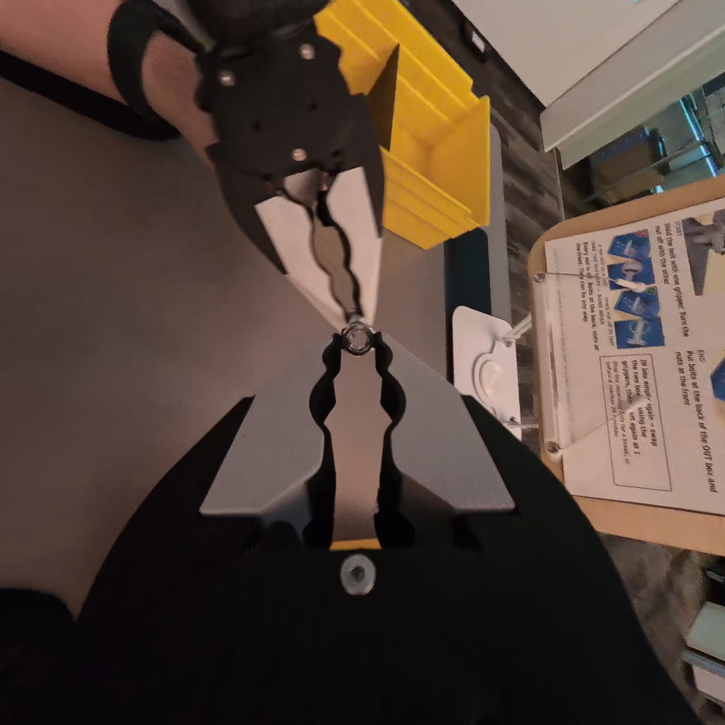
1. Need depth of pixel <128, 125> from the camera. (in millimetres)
Approximately 264 mm.
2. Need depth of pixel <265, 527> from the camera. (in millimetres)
Approximately 63 mm.
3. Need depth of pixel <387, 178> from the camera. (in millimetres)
Approximately 331 mm.
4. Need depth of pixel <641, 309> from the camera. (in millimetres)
Approximately 305 mm.
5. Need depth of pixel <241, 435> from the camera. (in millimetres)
Approximately 81 mm.
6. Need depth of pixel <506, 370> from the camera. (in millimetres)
Approximately 521 mm.
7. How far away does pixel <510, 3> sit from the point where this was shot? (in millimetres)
Approximately 2076 mm.
